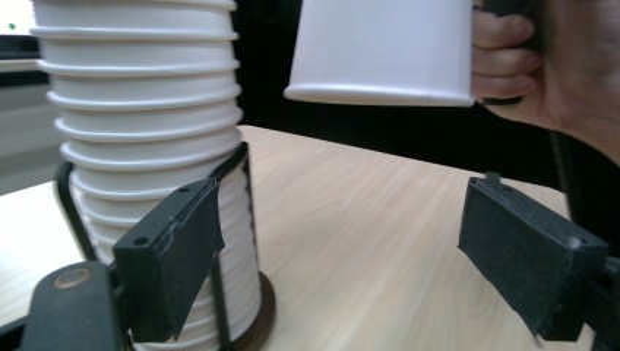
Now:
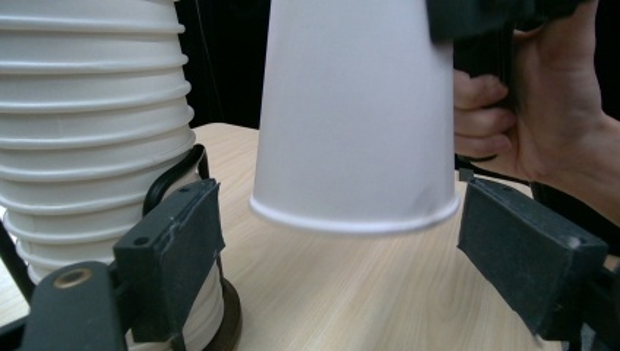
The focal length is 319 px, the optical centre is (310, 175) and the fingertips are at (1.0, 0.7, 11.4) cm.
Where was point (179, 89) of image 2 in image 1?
[232, 91]
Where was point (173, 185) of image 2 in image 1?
[225, 177]
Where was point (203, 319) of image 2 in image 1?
[242, 307]
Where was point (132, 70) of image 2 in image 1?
[196, 73]
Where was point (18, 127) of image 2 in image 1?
[103, 123]
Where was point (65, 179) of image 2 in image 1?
[138, 168]
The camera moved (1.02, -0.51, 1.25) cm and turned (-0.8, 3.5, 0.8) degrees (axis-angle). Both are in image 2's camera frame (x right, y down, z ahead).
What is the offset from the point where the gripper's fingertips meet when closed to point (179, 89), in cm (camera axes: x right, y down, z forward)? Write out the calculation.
Match in image 1: (232, 91)
Lens distortion: small
Corrected for the turn = (232, 91) rotated by (0.8, -3.5, -0.8) degrees = (209, 86)
Parallax in x = 209 − 179 = 30 px
Pixels from centre = 209 − 310 = -101 px
Depth = (focal length × move right − pixels from centre × move ahead) ÷ parallax = (319 × 1.02 − (-101) × 1.25) ÷ 30 = (325.38 − (-126.25)) ÷ 30 = 451.63 ÷ 30 = 15.1 cm
Right of the camera = (x − centre x) × depth ÷ focal length = (179 − 310) × 15.1 ÷ 319 = -6.2 cm
Down from the camera = (y − centre y) × depth ÷ focal length = (89 − 175) × 15.1 ÷ 319 = -4.1 cm
From the fingertips = (right, down, depth) − fingertips = (-6.2, -4.1, 15.1) − (1.0, 0.7, 11.4) = (-7.2, -4.8, 3.7) cm
Would closing now pinch that exact spot? no
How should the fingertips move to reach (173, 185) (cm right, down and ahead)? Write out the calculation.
Match in image 1: (225, 177)
Lens distortion: small
Corrected for the turn = (225, 177) rotated by (0.8, -3.5, -0.8) degrees = (204, 174)
Parallax in x = 204 − 173 = 31 px
Pixels from centre = 204 − 310 = -106 px
Depth = (focal length × move right − pixels from centre × move ahead) ÷ parallax = (319 × 1.02 − (-106) × 1.25) ÷ 31 = (325.38 − (-132.5)) ÷ 31 = 457.88 ÷ 31 = 14.8 cm
Right of the camera = (x − centre x) × depth ÷ focal length = (173 − 310) × 14.8 ÷ 319 = -6.4 cm
Down from the camera = (y − centre y) × depth ÷ focal length = (185 − 175) × 14.8 ÷ 319 = 0.5 cm
From the fingertips = (right, down, depth) − fingertips = (-6.4, 0.5, 14.8) − (1.0, 0.7, 11.4) = (-7.4, -0.2, 3.4) cm
Would closing now pinch that exact spot? no
